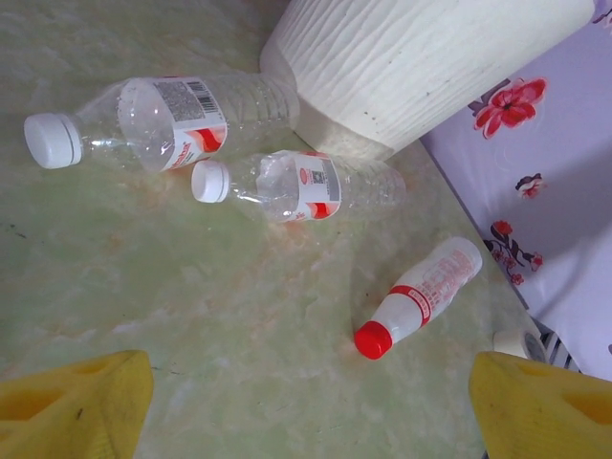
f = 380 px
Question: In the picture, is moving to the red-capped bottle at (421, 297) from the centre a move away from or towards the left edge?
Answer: away from

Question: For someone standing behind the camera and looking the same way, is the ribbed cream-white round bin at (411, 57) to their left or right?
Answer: right

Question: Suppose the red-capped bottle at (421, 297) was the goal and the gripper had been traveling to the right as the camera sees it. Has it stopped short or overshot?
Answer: stopped short

